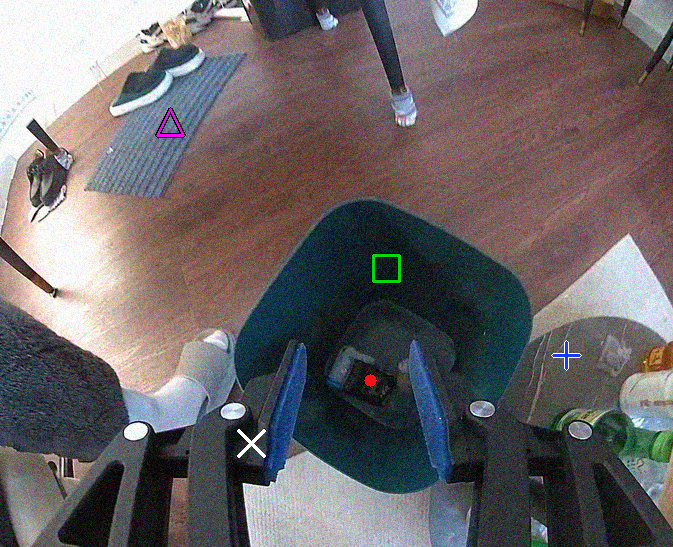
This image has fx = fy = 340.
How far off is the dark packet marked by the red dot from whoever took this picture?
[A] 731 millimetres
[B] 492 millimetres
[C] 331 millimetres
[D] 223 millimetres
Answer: B
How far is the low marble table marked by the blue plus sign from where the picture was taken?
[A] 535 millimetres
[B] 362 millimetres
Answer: B
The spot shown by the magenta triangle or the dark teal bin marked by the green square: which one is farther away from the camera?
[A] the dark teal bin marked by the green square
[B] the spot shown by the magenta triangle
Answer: B
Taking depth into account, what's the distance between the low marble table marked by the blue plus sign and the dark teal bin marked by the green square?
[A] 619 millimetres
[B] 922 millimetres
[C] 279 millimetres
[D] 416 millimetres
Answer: C
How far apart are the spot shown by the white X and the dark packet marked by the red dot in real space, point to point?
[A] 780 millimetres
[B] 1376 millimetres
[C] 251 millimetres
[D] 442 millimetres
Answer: D
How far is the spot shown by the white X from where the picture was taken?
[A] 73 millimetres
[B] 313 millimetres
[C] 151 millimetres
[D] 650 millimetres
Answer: A
